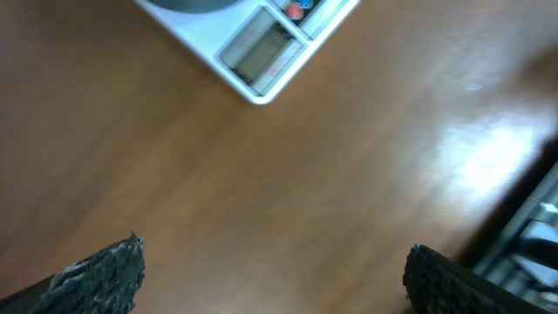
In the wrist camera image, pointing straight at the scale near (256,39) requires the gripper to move up.
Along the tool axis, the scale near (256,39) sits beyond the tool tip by 8.5 inches.
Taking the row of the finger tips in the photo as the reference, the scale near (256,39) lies above it.
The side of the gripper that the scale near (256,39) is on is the left.
